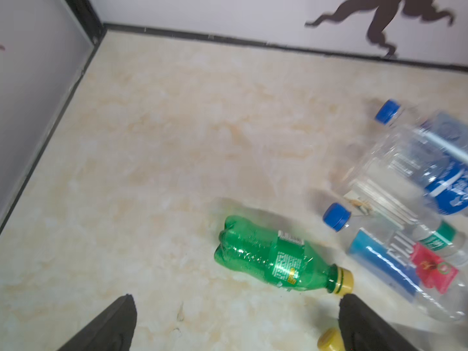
[request] can you tell me if the blue label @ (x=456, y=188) is down or up from the green bottle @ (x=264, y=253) in the picture?
[reply] Up.
[request] Given the green bottle, is the blue label left or right of it in the image?
[reply] Right.
